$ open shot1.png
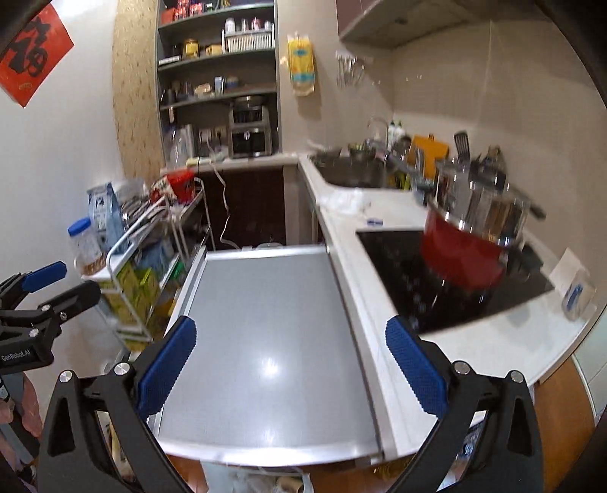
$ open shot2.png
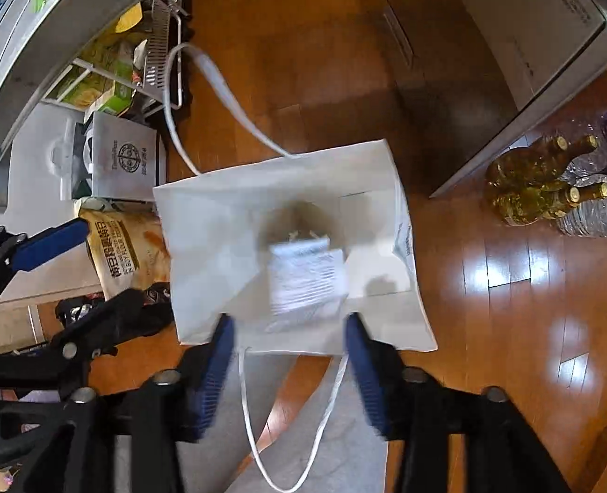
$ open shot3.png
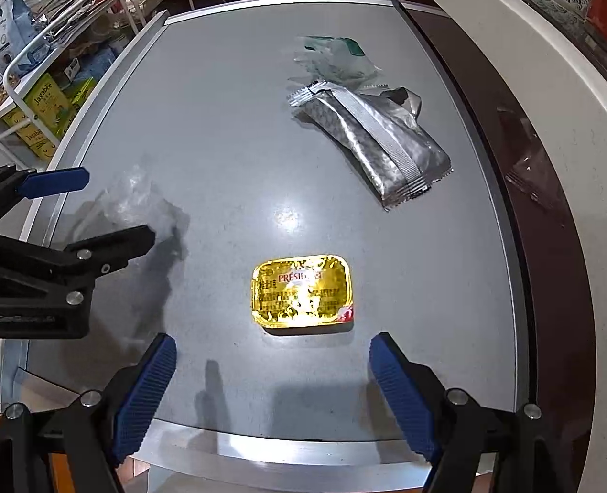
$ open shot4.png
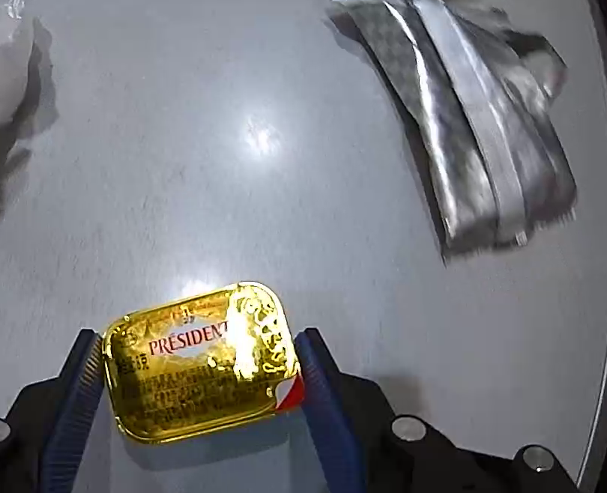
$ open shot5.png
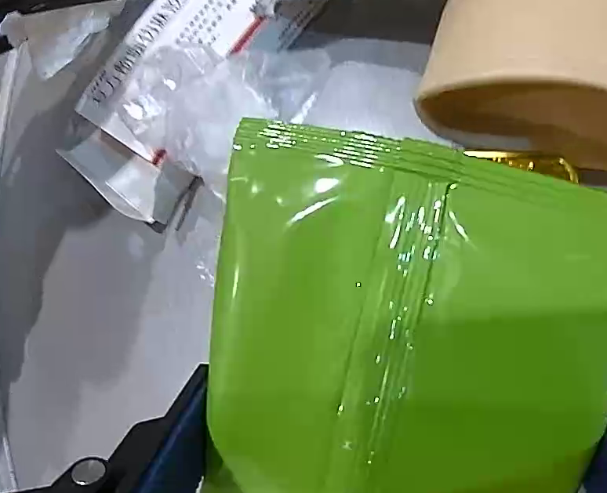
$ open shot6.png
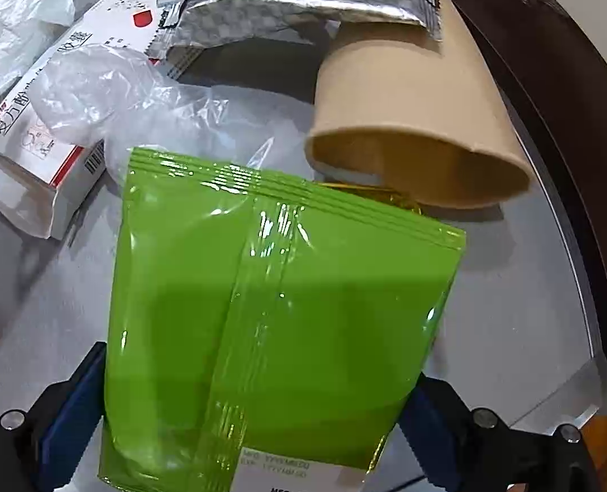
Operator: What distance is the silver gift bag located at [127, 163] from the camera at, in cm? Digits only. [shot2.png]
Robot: 66.9
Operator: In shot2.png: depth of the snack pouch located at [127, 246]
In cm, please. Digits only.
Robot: 64.9
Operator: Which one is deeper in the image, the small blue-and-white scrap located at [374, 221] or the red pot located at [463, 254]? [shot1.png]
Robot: small blue-and-white scrap
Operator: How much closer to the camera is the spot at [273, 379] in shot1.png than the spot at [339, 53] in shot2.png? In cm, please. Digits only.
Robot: 35.1
